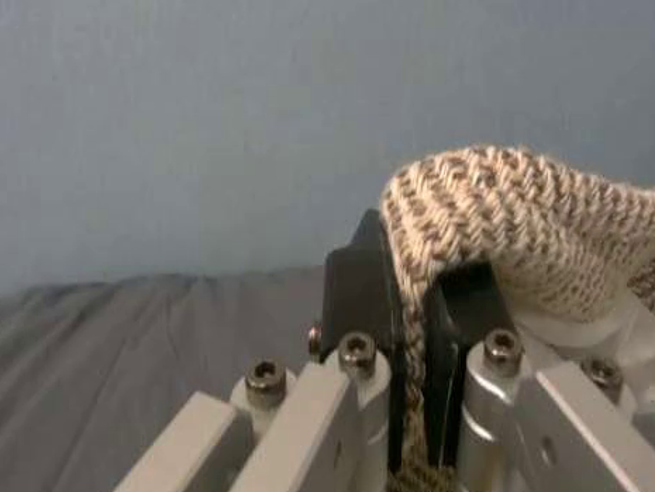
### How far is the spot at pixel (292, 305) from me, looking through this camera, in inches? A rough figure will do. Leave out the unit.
21

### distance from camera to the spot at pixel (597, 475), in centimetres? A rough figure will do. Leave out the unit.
6

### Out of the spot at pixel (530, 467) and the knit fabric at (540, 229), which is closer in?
spot at pixel (530, 467)

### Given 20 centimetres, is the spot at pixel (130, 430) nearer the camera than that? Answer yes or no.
no

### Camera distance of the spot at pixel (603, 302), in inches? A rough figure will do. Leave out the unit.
5

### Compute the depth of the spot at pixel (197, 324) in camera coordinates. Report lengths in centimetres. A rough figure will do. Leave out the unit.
51

